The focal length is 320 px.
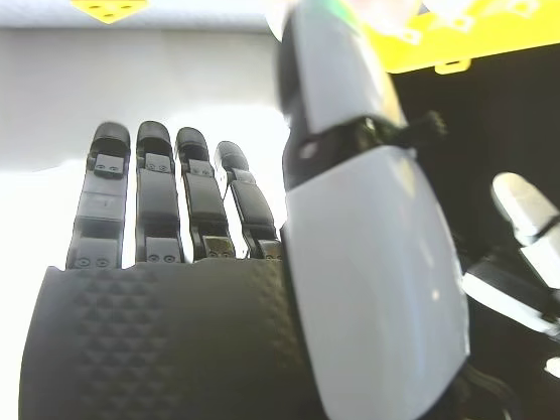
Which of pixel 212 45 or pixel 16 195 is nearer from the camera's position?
pixel 16 195

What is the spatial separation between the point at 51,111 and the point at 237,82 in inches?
7.85

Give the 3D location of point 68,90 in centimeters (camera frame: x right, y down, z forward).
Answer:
(-20.1, -11.5, 30.5)

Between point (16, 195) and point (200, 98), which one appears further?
point (200, 98)

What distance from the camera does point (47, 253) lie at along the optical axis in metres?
0.30

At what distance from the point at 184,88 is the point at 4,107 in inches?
6.68

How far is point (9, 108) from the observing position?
0.28m

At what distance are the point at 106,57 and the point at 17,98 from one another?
0.295ft

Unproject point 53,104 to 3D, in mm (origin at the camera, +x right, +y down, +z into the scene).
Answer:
(-212, -100, 298)

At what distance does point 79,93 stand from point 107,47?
5.5cm

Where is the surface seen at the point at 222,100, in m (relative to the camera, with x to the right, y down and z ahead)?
(-0.068, -0.129, 0.388)

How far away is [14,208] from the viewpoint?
28.4 cm

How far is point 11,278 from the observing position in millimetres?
284

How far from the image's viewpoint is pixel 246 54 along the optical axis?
400 mm

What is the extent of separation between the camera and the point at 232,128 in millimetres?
396

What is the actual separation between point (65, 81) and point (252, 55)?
0.21 metres

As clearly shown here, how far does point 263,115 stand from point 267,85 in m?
0.04

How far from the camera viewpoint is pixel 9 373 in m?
0.28

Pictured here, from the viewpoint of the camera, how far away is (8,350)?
28.4cm

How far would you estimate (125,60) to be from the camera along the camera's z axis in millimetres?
332
